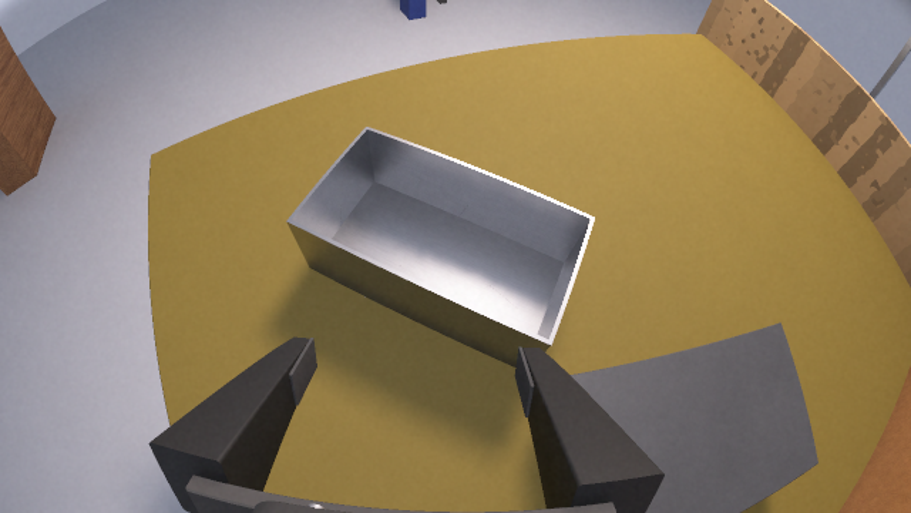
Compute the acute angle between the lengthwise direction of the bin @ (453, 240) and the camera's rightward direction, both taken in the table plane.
about 25°
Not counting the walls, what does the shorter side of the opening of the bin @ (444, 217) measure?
about 10.3 centimeters
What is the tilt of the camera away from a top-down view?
about 30°
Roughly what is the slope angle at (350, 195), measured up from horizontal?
about 90°
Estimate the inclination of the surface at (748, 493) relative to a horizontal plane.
about 0°
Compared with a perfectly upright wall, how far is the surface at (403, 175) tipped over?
about 0°
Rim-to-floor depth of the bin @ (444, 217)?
about 6.9 centimeters
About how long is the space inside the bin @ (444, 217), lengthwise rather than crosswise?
about 19.4 centimeters
